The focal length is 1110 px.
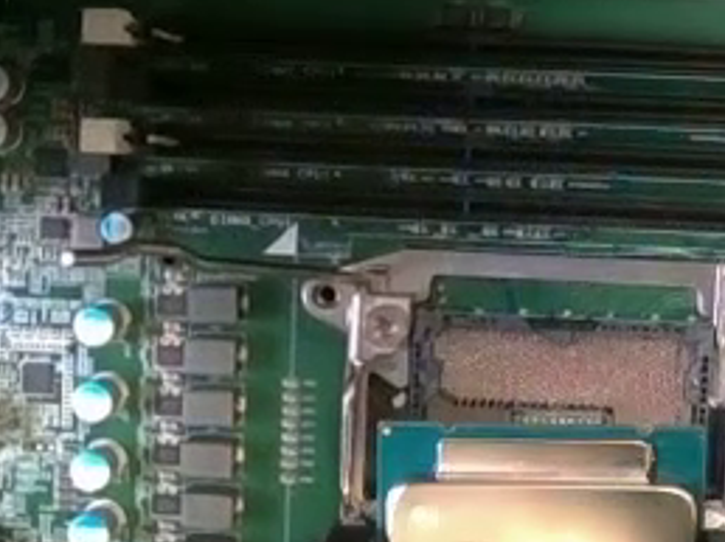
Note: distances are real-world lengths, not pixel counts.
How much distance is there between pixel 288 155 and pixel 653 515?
0.376ft

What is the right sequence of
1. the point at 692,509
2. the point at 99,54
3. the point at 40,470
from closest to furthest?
the point at 692,509 < the point at 99,54 < the point at 40,470

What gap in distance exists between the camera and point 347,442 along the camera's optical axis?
222 millimetres

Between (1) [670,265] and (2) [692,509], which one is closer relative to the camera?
(2) [692,509]

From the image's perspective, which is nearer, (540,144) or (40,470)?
(540,144)

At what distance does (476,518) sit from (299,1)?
12.3cm

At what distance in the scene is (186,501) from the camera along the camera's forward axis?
0.23 metres

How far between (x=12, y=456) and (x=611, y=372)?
125 mm

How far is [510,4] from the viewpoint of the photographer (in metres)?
0.22

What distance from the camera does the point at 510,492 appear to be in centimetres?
14.0

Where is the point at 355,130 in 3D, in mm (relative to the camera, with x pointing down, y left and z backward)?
(-28, 1, -224)

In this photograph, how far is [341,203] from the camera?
8.84 inches

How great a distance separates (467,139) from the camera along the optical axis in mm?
221

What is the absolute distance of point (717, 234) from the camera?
216mm

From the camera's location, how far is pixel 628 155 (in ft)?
0.70

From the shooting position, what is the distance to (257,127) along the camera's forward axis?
0.740ft

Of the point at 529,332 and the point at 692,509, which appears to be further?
the point at 529,332

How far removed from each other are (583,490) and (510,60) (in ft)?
0.34

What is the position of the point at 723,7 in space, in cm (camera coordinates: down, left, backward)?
(-5.2, -7.2, -21.3)

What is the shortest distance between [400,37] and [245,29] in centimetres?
3.1

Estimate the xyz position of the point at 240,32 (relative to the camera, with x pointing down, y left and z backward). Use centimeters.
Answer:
(-4.8, 2.4, -22.6)

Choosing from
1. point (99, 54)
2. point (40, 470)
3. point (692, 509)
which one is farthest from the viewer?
point (40, 470)

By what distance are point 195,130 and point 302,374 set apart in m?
0.05
